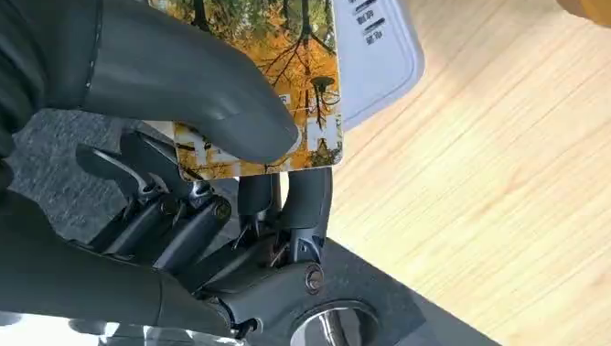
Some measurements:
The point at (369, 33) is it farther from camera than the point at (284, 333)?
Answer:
Nope
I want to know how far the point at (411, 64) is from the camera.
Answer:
15.3 cm.
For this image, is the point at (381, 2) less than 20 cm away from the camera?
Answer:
Yep
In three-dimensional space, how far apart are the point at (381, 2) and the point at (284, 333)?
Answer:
It comes to 144.5 cm.
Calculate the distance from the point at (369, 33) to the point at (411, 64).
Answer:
~2.2 cm
